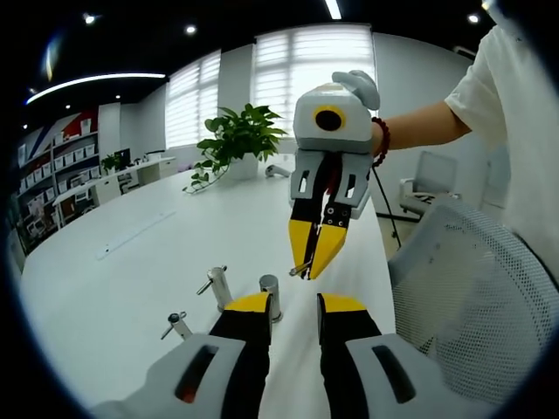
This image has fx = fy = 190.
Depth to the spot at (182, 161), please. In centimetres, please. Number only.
323.1
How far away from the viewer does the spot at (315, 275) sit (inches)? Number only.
5.5
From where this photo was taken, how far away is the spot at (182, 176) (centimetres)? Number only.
98.5
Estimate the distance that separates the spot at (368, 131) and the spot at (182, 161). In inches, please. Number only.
157.8
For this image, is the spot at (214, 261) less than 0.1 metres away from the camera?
no
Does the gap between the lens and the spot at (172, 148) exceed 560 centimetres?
no
